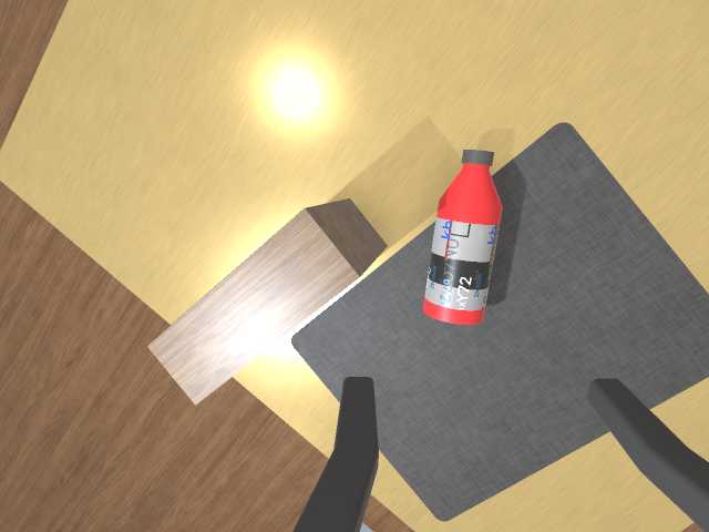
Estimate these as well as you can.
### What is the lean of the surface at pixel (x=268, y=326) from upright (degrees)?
90

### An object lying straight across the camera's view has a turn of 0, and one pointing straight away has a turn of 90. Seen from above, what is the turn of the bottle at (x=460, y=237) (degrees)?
84

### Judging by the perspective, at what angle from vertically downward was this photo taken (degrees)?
17

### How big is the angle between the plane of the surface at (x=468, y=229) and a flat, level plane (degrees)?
0

